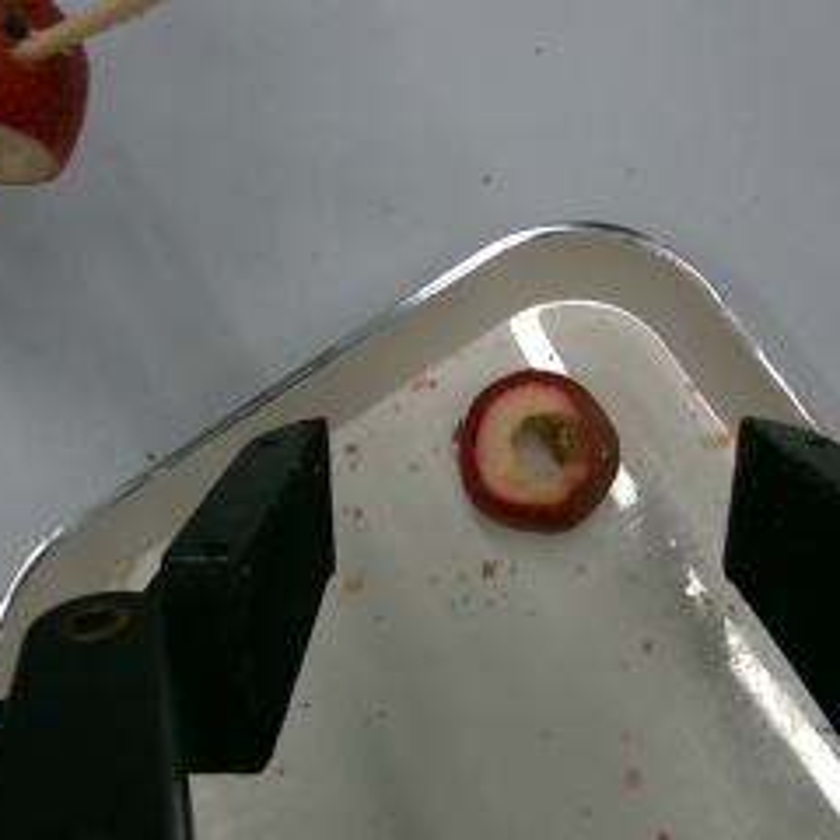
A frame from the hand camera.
If the two objects were slid sideways until they lined up along the camera's line of sight, which would be blocked from view, the fruit seen at (533, 435) or the wooden skewer seen at (26, 50)?
the fruit
Moving from the fruit seen at (533, 435) to the wooden skewer seen at (26, 50), does the horizontal pixel coordinate increase?
no
From the camera's view, can you rule out the wooden skewer seen at (26, 50) being to the right of the fruit seen at (533, 435)?
yes
Does the fruit seen at (533, 435) fall short of being as far from the camera as the wooden skewer seen at (26, 50)?
no
Is the strip of image to the left of the tray seen at (551, 691) narrower than the strip to its right?
no
